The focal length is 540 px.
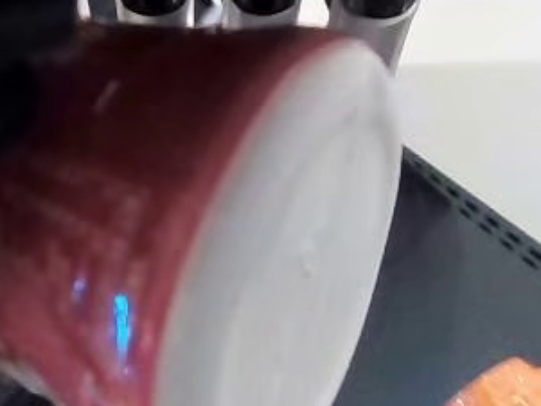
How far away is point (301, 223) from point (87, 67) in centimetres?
3.5

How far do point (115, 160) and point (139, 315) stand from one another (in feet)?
0.061

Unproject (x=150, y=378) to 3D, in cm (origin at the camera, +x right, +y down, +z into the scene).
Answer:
(-1.3, 2.0, 5.9)

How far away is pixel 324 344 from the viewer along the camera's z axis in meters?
0.092

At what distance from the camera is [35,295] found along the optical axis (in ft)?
0.212

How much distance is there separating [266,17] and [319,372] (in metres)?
0.077

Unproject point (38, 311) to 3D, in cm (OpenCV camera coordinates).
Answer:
(-2.9, 1.4, 6.5)

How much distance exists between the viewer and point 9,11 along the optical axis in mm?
51

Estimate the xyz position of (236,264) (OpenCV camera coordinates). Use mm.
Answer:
(-4, 7, 62)

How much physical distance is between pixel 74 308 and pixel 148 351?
0.038 feet

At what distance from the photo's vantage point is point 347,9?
11.1 centimetres

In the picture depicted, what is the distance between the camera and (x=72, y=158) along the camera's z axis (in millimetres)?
64

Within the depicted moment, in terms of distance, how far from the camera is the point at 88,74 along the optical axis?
7.0 centimetres

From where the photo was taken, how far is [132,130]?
64 mm

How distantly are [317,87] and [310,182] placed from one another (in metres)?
0.012

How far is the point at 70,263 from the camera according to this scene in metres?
0.062

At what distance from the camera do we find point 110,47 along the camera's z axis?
2.85 inches

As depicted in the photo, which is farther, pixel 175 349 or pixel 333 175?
pixel 333 175

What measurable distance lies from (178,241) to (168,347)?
0.012m
